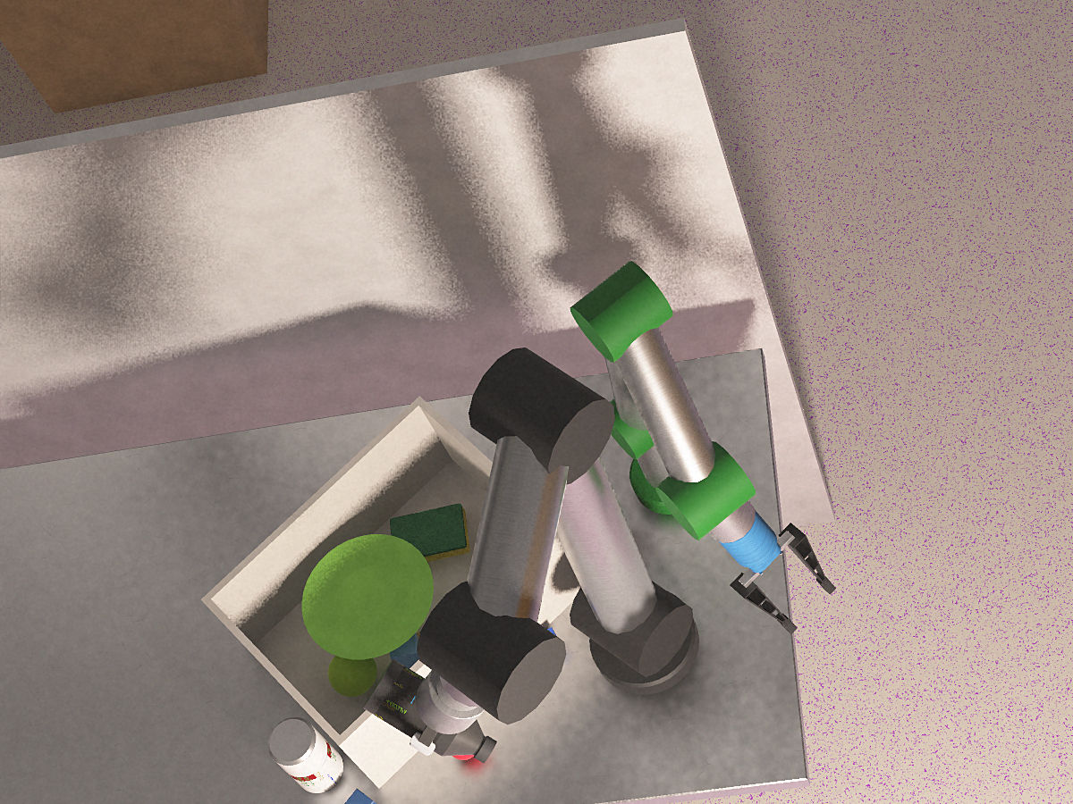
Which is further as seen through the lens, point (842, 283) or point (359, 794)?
point (842, 283)

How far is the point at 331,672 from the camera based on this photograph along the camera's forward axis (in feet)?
10.006

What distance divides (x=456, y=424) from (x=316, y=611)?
0.361m

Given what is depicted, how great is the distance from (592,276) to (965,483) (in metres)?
1.016

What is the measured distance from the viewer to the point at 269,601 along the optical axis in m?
3.121

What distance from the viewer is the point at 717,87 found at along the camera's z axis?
443.1 cm

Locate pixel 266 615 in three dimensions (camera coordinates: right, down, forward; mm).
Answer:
(-371, 295, 3138)

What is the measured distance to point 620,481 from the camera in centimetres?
314.7

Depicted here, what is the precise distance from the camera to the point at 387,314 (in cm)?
327.6

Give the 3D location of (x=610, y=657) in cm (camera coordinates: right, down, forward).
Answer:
(9.7, 33.5, 299.0)

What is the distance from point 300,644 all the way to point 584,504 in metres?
0.712

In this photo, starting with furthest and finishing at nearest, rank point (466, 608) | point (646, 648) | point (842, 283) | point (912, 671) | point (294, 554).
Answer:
1. point (842, 283)
2. point (912, 671)
3. point (294, 554)
4. point (646, 648)
5. point (466, 608)

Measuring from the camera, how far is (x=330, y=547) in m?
3.144

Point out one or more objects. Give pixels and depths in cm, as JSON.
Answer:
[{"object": "plate", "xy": [367, 597], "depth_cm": 306.9}, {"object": "can", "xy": [305, 755], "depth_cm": 293.5}]

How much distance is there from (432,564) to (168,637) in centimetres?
39.2

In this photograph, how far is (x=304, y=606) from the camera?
10.064 ft

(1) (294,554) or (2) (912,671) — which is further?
(2) (912,671)

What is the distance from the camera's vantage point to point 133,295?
3.202m
